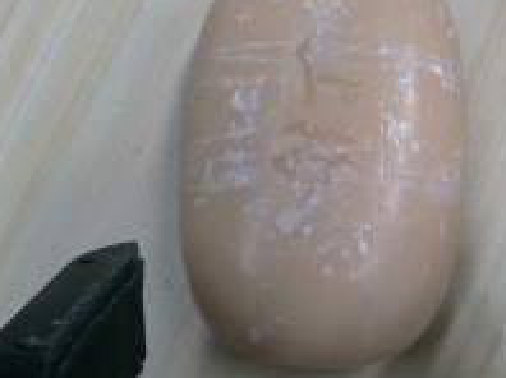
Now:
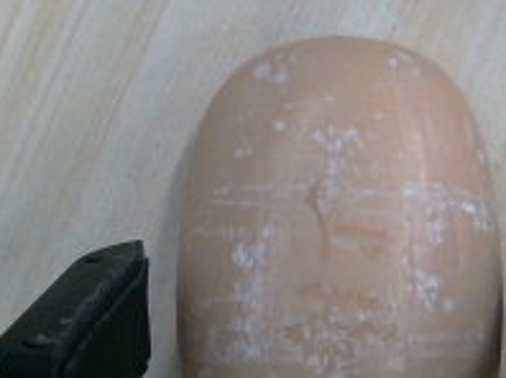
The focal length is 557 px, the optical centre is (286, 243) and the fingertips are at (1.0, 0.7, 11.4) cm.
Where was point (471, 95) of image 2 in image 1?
[450, 4]
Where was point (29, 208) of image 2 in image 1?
[54, 90]
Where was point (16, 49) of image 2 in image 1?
out of view
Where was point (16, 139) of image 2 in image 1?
[47, 32]
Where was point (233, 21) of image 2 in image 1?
out of view
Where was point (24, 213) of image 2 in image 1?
[49, 94]
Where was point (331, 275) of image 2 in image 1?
[314, 115]
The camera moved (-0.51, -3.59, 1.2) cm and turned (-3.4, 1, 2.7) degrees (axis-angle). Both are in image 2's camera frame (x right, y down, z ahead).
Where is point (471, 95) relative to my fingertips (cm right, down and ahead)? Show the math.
Match in image 1: (450, 4)
Lens distortion: small
Corrected for the turn = (450, 4) rotated by (3.4, -1, -2.7) degrees = (431, -42)
Shift in y = -42 - 95 = -137 px
Pixels from centre = -42 - 243 = -285 px
Depth = (focal length * move down - pixels from centre * move ahead) / shift = (557 * (-3.59) - (-285) * 1.2) / (-137) = (-1999.63 - (-342)) / (-137) = -1657.63 / (-137) = 12.1 cm
Right of the camera = (x - centre x) * depth / focal length = (471 - 286) * 12.1 / 557 = 4.0 cm
Down from the camera = (y - centre y) * depth / focal length = (95 - 243) * 12.1 / 557 = -3.2 cm
From the fingertips = (right, down, depth) - fingertips = (4.0, -3.2, 12.1) - (1.0, 0.7, 11.4) = (3.0, -3.9, 0.7) cm
Between the fingers? no
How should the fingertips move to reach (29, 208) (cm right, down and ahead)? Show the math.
Match in image 1: (54, 90)
Lens distortion: small
Corrected for the turn = (54, 90) rotated by (3.4, -1, -2.7) degrees = (30, 64)
Shift in y = 64 - 208 = -144 px
Pixels from centre = 64 - 243 = -179 px
Depth = (focal length * move down - pixels from centre * move ahead) / shift = (557 * (-3.59) - (-179) * 1.2) / (-144) = (-1999.63 - (-214.8)) / (-144) = -1784.83 / (-144) = 12.4 cm
Right of the camera = (x - centre x) * depth / focal length = (29 - 286) * 12.4 / 557 = -5.7 cm
Down from the camera = (y - centre y) * depth / focal length = (208 - 243) * 12.4 / 557 = -0.8 cm
From the fingertips = (right, down, depth) - fingertips = (-5.7, -0.8, 12.4) - (1.0, 0.7, 11.4) = (-6.7, -1.5, 1.0) cm
Between the fingers? no
